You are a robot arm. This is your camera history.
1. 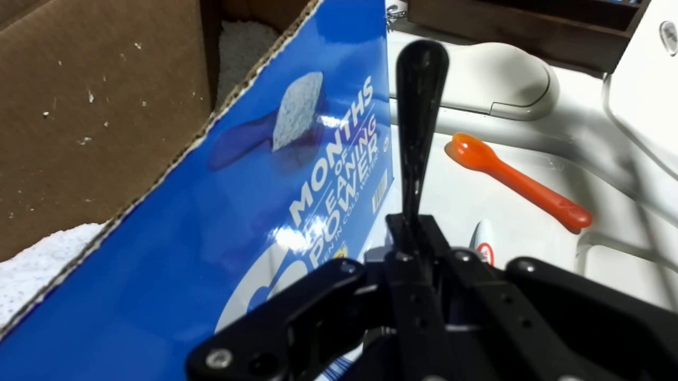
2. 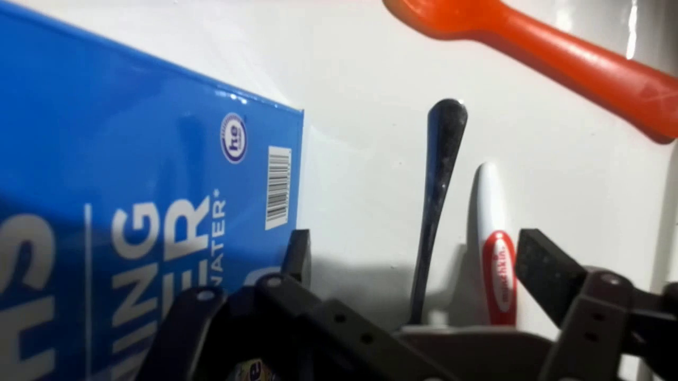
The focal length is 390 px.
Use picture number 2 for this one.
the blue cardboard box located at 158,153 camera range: 0.11 metres
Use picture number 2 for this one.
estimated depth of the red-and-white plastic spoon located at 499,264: 0.19 metres
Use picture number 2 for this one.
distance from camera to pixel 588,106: 0.19 metres
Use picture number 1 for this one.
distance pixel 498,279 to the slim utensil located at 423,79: 0.08 metres
